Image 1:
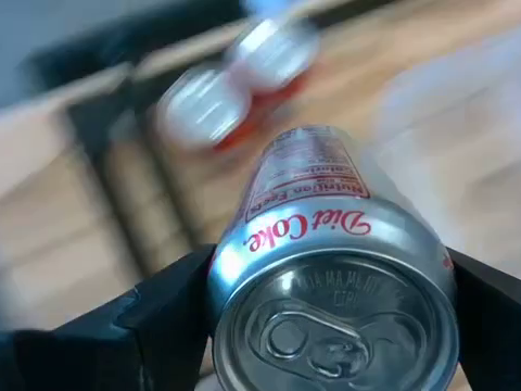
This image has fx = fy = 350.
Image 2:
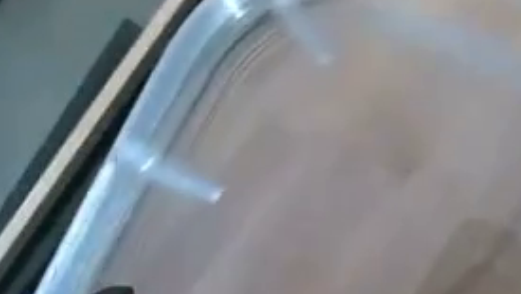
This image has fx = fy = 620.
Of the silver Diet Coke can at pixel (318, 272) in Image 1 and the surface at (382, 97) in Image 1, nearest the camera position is the silver Diet Coke can at pixel (318, 272) in Image 1.
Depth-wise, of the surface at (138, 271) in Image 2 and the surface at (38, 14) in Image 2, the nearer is the surface at (138, 271) in Image 2.
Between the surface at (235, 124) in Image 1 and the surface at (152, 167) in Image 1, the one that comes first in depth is the surface at (235, 124) in Image 1.
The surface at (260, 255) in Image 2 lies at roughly 9.8 inches from the camera.
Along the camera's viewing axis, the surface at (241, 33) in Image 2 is 10.6 inches out.
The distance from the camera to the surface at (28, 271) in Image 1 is 14.1 inches.
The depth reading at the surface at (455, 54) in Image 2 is 9.2 inches.
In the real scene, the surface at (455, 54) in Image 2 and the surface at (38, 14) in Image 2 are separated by 52.9 inches, point to point.
